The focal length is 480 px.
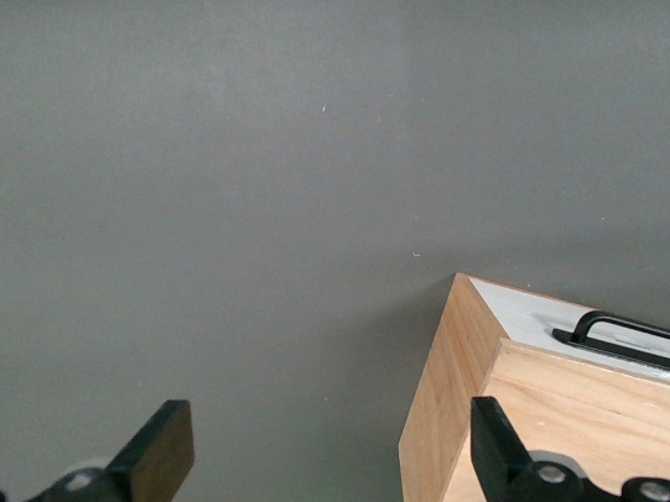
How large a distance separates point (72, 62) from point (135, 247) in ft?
0.730

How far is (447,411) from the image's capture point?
47.3 cm

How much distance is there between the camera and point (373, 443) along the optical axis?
0.650m

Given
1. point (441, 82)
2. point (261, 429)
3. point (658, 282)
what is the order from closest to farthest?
point (441, 82), point (658, 282), point (261, 429)

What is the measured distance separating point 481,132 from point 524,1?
147mm

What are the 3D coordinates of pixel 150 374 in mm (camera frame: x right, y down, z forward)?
(-242, 163, 646)

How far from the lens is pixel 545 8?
1.674 ft

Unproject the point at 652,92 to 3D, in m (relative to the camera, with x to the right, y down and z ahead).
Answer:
(0.362, -0.182, 0.522)

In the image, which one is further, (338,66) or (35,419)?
(35,419)

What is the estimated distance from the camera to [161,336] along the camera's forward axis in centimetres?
63.2

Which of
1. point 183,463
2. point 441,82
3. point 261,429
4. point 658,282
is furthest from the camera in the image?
point 261,429

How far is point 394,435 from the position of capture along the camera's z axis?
645 millimetres

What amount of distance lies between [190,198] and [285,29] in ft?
0.738

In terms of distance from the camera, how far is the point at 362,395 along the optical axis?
634 mm

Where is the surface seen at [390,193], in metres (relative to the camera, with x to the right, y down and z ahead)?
(0.067, -0.068, 0.569)

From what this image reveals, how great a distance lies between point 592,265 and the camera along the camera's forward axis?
0.572 m

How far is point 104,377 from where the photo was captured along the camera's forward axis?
652 mm

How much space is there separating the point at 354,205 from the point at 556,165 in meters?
0.243

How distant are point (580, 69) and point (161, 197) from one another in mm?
509

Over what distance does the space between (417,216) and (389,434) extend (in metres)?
0.300

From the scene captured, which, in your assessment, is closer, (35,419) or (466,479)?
(466,479)

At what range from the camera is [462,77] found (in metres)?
0.533

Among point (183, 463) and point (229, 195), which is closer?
point (183, 463)
